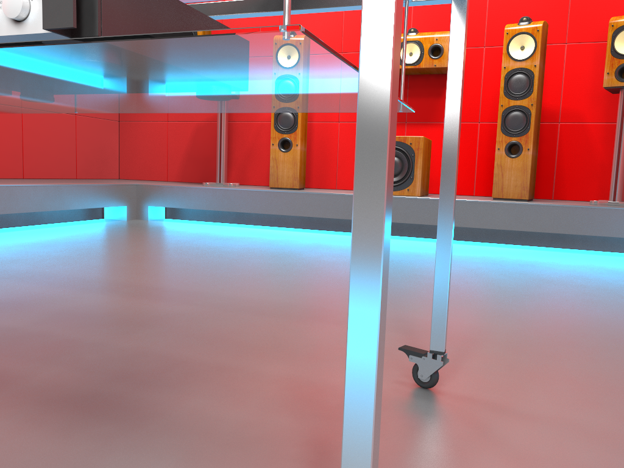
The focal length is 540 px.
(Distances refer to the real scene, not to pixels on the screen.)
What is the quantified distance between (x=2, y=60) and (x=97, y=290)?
1111 mm

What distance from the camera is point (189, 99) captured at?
2.76ft

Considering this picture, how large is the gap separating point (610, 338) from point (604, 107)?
262cm

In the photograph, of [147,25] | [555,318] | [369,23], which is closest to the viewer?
[369,23]

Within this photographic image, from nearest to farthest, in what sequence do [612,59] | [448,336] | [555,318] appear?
[448,336] < [555,318] < [612,59]

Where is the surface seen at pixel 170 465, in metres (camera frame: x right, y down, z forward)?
(-0.18, 0.29, 0.67)

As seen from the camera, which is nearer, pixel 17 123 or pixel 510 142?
pixel 510 142

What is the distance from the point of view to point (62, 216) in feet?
11.2

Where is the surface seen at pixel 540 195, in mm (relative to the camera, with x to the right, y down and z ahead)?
(1516, -257, 3590)

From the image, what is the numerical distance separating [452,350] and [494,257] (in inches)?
60.5

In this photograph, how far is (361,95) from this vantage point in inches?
15.3

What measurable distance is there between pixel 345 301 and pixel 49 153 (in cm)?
328

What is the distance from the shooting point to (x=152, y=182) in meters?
4.17

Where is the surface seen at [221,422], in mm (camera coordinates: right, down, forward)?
(-132, 276, 791)

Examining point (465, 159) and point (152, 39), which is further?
point (465, 159)

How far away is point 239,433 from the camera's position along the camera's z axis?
2.49 ft

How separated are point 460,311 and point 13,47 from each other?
1280 mm

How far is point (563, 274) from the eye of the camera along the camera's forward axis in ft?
7.13

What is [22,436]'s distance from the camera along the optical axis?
73 centimetres

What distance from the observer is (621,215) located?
2741mm

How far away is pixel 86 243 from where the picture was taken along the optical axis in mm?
2540

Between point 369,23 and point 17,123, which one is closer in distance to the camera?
point 369,23

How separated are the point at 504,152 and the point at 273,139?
4.79ft
